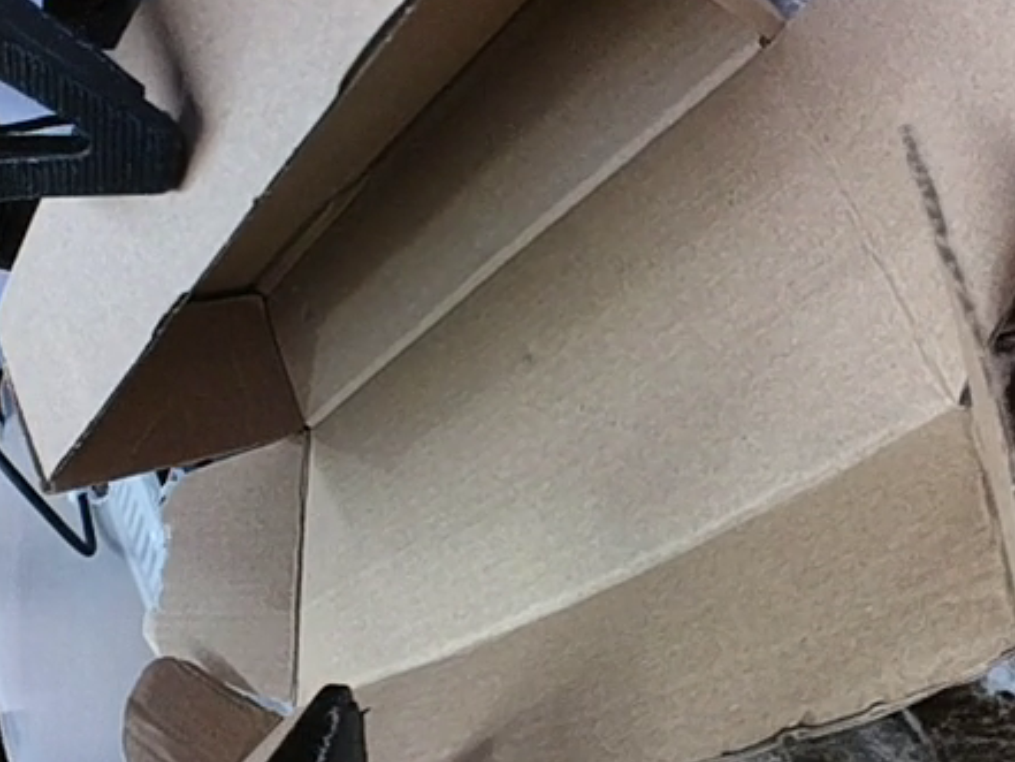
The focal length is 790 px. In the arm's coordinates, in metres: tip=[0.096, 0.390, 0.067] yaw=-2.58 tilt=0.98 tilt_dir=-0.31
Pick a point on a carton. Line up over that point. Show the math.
Carton: at (629, 479)
Where the gripper would land: (582, 697)
Error right in the image ≈ -0.011 m (measured in the arm's xy plane; from this camera angle, the point appears right of the landing spot)
Error up in the image ≈ 0.034 m
Image right, in the arm's axes = (cos(yaw), sin(yaw)) = (cos(-2.58), sin(-2.58)) = (-0.846, -0.533)
Image up, in the arm's axes = (-sin(yaw), cos(yaw)) = (0.533, -0.846)
Move = error right * image right + error up * image up = -0.011 * (-0.846, -0.533) + 0.034 * (0.533, -0.846) = (0.027, -0.023) m
Target = tip + move = (0.096, 0.390) + (0.027, -0.023) = (0.123, 0.367) m
Distance to move = sqrt(0.027^2 + (-0.023)^2) = 0.035 m
Lined up to begin with (within 0.02 m)? 0.035 >= 0.02, so no
